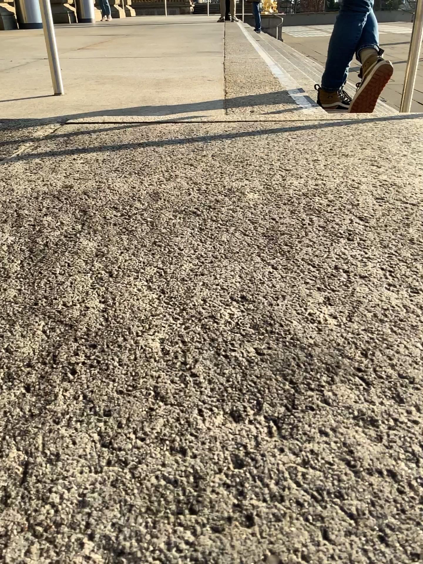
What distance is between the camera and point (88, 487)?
1.10ft

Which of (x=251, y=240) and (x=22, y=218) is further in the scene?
(x=22, y=218)

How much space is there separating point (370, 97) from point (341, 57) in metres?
0.27

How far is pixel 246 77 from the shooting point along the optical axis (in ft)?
8.35

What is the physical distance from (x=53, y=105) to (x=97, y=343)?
1.62m

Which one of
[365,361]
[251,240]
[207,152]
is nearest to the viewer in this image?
[365,361]

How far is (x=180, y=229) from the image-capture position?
69 centimetres

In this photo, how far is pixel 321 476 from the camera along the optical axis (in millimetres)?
339

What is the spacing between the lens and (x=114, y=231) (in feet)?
2.24

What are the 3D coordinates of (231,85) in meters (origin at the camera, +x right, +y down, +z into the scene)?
(0.10, -0.92, 2.26)

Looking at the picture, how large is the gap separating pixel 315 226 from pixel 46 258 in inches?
15.0

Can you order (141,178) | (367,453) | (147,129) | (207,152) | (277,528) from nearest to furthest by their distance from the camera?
(277,528)
(367,453)
(141,178)
(207,152)
(147,129)

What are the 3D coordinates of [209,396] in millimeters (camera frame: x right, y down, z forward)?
(-1, 105, 406)

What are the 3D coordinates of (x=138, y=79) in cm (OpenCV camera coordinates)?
(-38, -105, 249)

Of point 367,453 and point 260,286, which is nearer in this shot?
point 367,453

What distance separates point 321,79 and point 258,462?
2.03 m

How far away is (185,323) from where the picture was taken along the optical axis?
0.49m

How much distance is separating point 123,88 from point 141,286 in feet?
6.35

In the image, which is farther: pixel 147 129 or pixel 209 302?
pixel 147 129

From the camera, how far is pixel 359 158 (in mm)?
984

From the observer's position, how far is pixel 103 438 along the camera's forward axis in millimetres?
370

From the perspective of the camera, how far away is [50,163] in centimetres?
100

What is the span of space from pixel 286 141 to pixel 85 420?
924 millimetres
